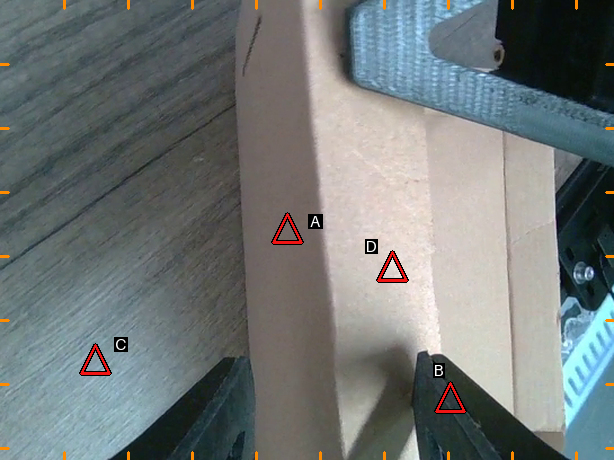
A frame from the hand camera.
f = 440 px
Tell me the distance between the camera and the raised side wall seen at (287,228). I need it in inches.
Roughly 4.6 in

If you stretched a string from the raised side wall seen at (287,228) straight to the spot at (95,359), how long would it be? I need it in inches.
Roughly 4.7 in

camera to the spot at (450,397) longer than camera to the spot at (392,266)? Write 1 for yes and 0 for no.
0

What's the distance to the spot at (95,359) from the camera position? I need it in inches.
Roughly 7.3 in

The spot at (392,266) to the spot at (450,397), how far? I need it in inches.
Roughly 1.2 in

